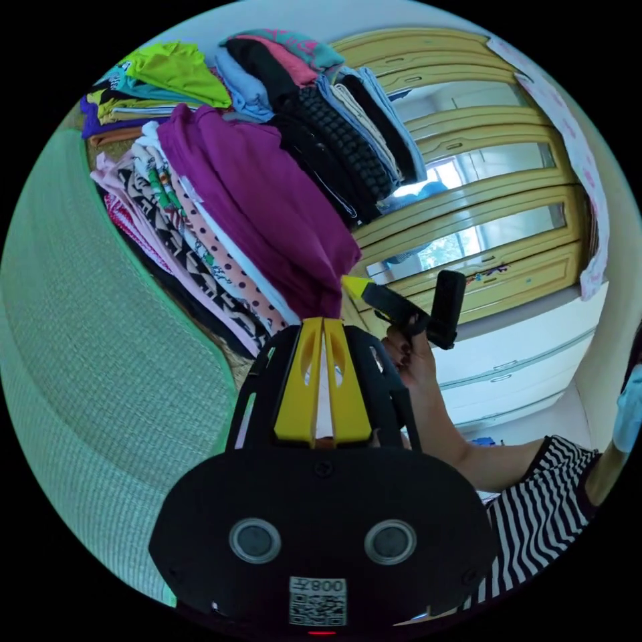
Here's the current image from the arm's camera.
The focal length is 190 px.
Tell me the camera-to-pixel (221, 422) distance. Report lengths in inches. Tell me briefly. It's roughly 7.5 inches from the lens.
